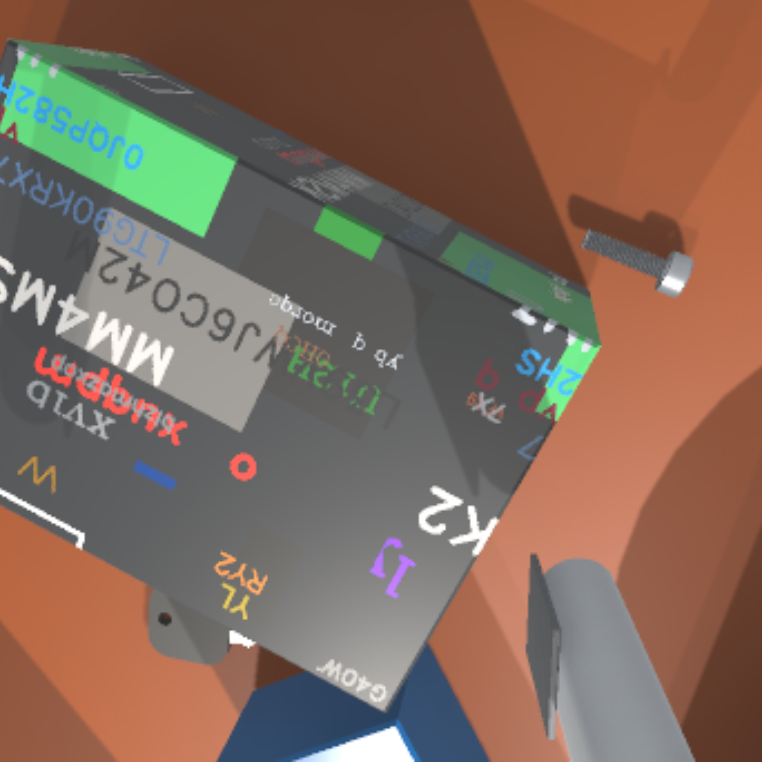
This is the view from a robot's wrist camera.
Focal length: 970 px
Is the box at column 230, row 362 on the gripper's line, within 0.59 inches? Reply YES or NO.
NO

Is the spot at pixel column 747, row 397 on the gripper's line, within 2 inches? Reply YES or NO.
NO

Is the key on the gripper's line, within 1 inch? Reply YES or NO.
NO

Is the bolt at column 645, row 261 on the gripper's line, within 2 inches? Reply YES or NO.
NO

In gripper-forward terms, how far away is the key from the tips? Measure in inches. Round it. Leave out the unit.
3

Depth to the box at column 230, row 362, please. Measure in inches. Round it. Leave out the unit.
7

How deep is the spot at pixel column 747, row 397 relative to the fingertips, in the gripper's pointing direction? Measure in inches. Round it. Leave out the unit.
3

